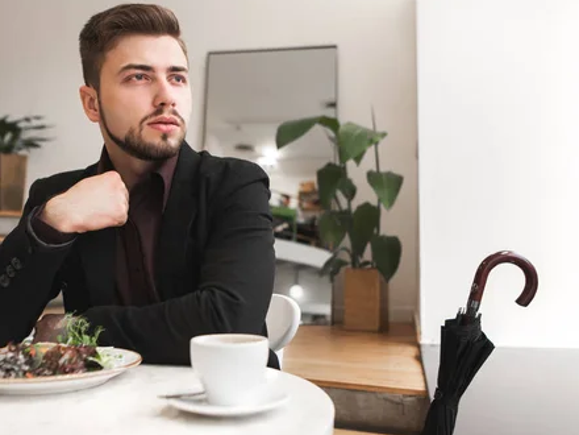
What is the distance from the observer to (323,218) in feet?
11.7

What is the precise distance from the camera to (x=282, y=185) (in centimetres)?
424

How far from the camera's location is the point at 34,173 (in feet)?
15.7

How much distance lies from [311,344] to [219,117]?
1.85 meters

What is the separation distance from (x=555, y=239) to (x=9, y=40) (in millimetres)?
4238

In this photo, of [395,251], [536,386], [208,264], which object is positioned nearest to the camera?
[208,264]

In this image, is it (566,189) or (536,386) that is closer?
(536,386)

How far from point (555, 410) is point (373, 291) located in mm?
1781

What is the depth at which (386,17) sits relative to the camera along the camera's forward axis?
4149 millimetres

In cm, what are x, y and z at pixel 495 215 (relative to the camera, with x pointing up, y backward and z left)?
(1, -287, -94)

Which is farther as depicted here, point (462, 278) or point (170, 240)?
point (462, 278)

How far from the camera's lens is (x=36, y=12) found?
4.86 m

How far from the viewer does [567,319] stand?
2.81 metres

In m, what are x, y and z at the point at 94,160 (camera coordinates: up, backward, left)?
(0.42, -4.60, 1.43)

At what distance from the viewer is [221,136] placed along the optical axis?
4.32m

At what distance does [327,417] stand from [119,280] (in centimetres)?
74

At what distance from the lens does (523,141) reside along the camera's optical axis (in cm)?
285

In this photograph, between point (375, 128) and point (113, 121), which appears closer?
point (113, 121)

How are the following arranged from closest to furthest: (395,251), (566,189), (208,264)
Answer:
(208,264) → (566,189) → (395,251)

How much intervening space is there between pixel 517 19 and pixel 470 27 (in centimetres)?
21

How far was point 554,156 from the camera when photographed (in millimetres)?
2832

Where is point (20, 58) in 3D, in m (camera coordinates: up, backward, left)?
(1.23, -4.85, 2.08)

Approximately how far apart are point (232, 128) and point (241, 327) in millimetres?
3315
